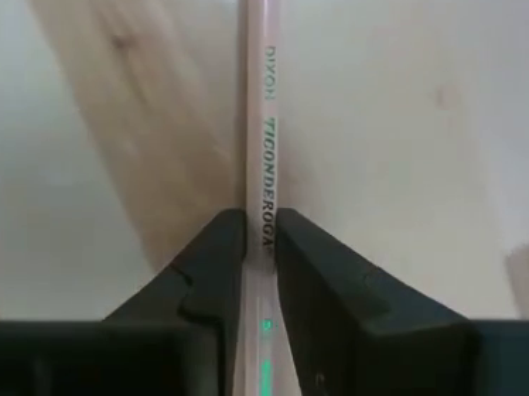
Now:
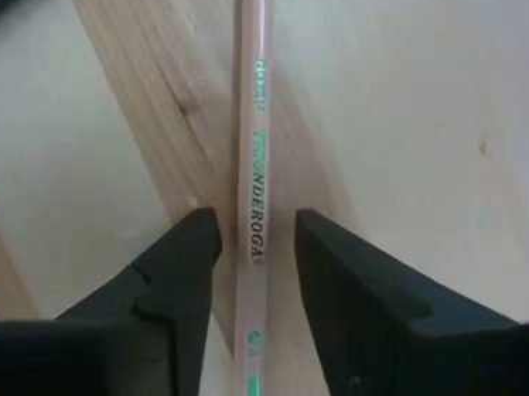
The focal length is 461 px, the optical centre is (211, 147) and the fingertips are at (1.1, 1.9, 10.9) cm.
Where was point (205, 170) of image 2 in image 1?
[142, 111]
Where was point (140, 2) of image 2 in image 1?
out of view
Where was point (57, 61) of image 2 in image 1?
out of view
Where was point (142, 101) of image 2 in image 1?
[75, 41]
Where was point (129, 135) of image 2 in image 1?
[61, 77]
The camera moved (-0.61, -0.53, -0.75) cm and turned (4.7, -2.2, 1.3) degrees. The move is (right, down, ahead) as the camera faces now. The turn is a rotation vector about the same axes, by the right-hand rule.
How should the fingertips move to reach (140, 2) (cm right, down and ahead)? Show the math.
Match in image 1: out of view, so can't triangulate
Estimated depth ≈ 9.6 cm
Right of the camera = (x - centre x) * depth / focal length = (140 - 211) * 9.6 / 461 = -1.5 cm
Down from the camera = (y - centre y) * depth / focal length = (2 - 147) * 9.6 / 461 = -3.0 cm
Offset = (right, down, depth) - fingertips = (-1.5, -3.0, 9.6) - (1.1, 1.9, 10.9) = (-2.6, -4.9, -1.3) cm
Between the fingers? no
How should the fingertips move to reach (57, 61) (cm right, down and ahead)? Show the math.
Match in image 1: out of view, so can't triangulate
Estimated depth ≈ 9.3 cm
Right of the camera = (x - centre x) * depth / focal length = (57 - 211) * 9.3 / 461 = -3.1 cm
Down from the camera = (y - centre y) * depth / focal length = (61 - 147) * 9.3 / 461 = -1.7 cm
Offset = (right, down, depth) - fingertips = (-3.1, -1.7, 9.3) - (1.1, 1.9, 10.9) = (-4.2, -3.6, -1.6) cm
Between the fingers? no
